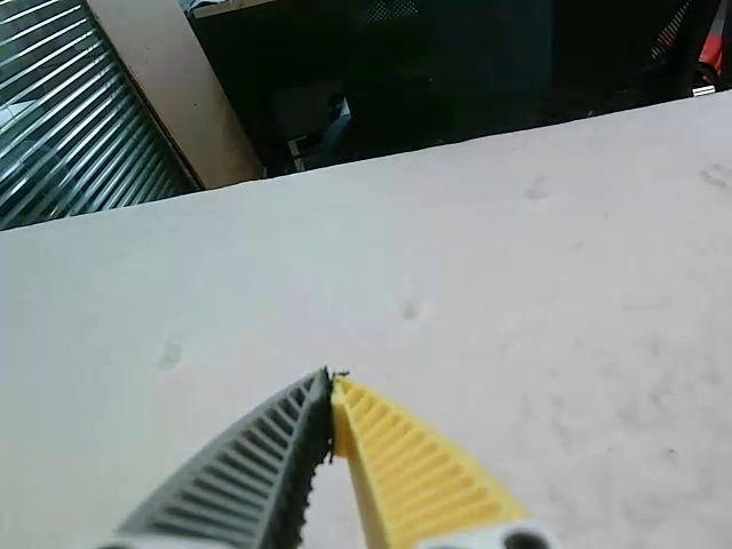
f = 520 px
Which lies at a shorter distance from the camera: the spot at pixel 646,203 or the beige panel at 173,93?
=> The spot at pixel 646,203.
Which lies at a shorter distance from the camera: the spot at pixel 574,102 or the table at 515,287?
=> The table at 515,287.
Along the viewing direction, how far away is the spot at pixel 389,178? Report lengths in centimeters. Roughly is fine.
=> 42cm.
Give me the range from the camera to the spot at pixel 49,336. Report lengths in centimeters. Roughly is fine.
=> 35cm.
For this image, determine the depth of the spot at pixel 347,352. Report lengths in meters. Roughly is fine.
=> 0.28m.
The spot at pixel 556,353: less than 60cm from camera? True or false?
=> True.
